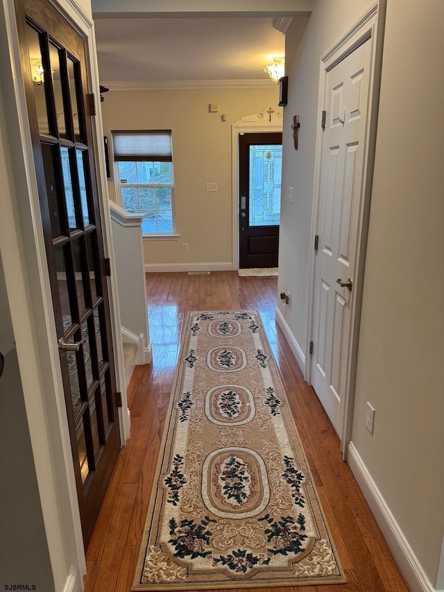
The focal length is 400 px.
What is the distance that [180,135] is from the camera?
5.95 metres

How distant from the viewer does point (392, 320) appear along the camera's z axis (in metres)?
1.62

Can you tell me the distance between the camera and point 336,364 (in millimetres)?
2367

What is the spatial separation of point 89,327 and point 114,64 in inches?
167

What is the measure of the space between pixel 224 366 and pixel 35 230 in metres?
2.32

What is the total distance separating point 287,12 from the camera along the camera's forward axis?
108 inches

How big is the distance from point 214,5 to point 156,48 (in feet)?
5.80

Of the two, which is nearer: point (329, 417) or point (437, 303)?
point (437, 303)

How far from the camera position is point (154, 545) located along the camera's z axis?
169cm

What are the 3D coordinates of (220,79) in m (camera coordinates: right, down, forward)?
(-0.01, -3.06, 5.73)

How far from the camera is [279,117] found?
233 inches

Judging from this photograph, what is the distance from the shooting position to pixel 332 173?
2.38 meters

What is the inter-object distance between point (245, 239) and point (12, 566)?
5539mm

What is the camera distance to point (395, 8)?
61.2 inches

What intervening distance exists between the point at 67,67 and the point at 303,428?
222 centimetres

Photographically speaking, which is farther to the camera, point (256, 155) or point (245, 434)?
point (256, 155)

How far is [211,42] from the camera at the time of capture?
13.3 feet

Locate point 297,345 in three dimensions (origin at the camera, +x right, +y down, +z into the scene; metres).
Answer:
(0.63, 0.42, 3.38)

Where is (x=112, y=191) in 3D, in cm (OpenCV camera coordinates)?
(-166, -158, 612)

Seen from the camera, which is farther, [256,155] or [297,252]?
[256,155]

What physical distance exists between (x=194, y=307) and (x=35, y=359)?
3613 mm

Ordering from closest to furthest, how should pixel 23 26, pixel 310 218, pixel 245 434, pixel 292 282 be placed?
pixel 23 26 < pixel 245 434 < pixel 310 218 < pixel 292 282

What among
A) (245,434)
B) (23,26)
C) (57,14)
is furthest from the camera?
(245,434)
